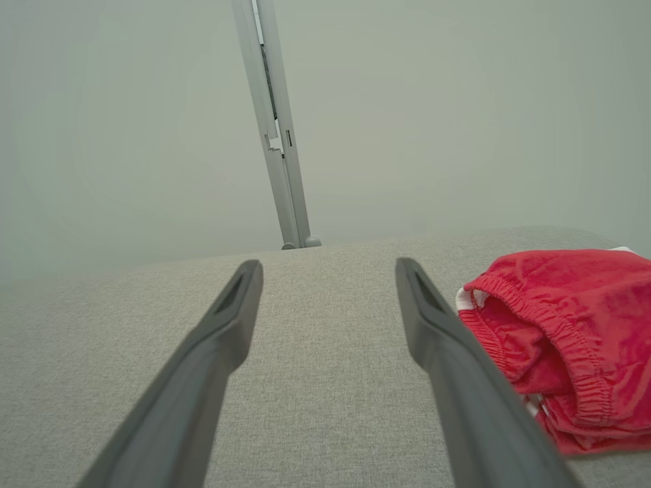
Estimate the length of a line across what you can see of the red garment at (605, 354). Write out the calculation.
Physical size ~ 13.3 cm
Opposite edges: (603, 250), (608, 449)
Size in pixels = sqrt((608 - 603)**2 + (449 - 250)**2) = 199 px
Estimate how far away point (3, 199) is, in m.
0.84
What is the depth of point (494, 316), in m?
0.25
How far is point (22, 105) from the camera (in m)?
0.73
